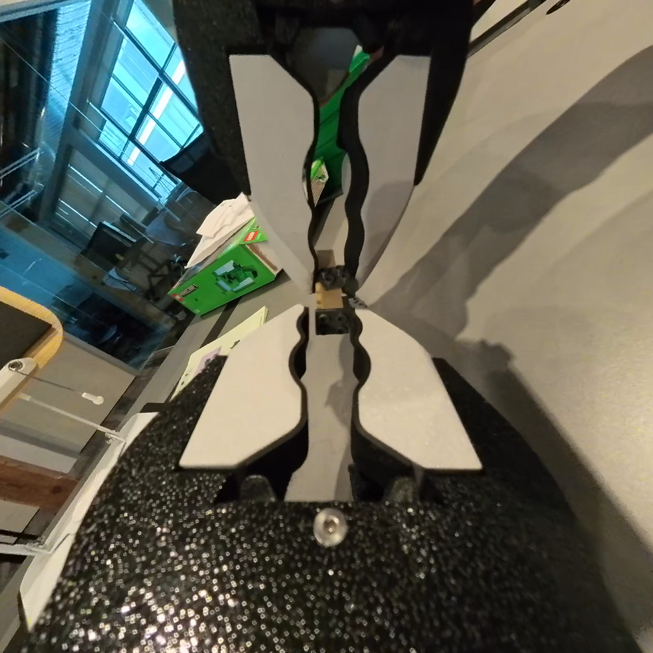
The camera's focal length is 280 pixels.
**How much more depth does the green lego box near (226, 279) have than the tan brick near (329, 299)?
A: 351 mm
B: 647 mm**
A

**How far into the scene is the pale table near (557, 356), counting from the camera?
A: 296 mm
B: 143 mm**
B

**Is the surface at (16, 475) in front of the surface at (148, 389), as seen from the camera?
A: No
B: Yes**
A

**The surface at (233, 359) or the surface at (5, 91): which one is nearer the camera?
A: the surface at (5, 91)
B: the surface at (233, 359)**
B

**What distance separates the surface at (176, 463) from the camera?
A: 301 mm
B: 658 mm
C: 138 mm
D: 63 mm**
D

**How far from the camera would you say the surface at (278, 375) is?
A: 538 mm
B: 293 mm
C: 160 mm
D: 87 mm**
D

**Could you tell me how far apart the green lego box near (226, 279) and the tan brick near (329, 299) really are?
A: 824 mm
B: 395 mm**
B

